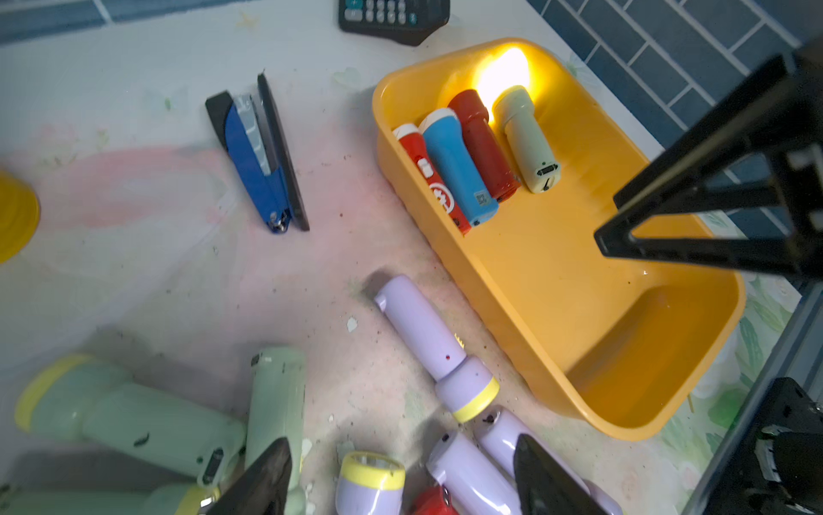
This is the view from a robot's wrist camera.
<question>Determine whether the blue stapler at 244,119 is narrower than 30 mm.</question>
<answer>No</answer>
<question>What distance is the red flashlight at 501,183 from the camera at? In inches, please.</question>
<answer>Roughly 11.6 in</answer>
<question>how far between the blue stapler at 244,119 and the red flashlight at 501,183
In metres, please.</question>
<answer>Roughly 0.254 m</answer>
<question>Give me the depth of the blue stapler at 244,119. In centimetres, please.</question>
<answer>Roughly 26.9 cm</answer>
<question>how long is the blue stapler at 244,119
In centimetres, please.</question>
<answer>Roughly 13.2 cm</answer>
